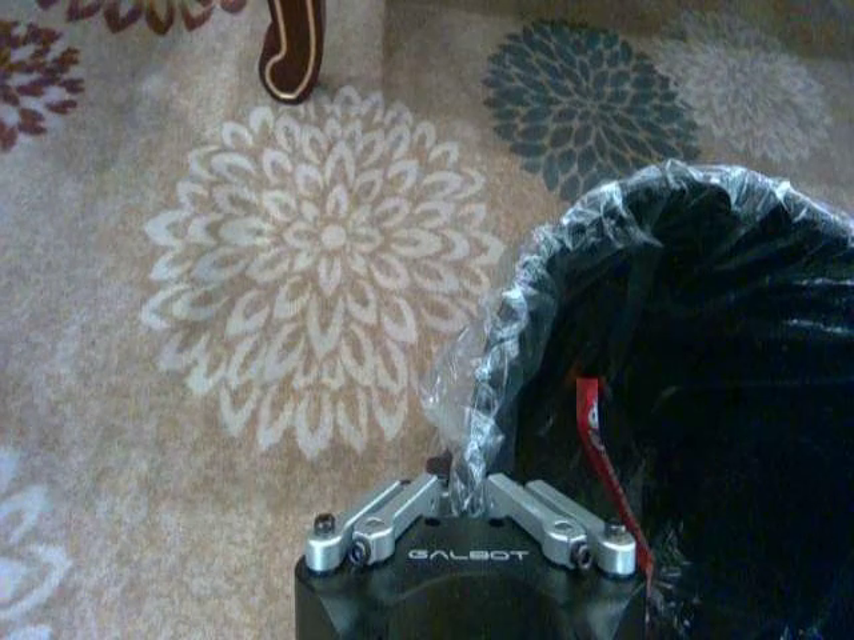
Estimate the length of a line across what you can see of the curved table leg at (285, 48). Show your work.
Real span ~ 8.2 cm
Opposite edges: (263, 45), (321, 53)
Span in pixels = sqrt((321 - 263)**2 + (53 - 45)**2) = 59 px
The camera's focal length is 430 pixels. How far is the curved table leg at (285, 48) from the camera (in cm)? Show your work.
Depth = focal length * real span / span in pixels = 430 * 8.2 / 59 = 59.8 cm
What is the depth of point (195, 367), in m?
0.467
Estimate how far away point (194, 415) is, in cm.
44.7
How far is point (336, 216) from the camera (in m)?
0.567
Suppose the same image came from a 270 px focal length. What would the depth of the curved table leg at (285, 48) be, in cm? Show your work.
Depth = focal length * real span / span in pixels = 270 * 8.2 / 59 = 37.5 cm
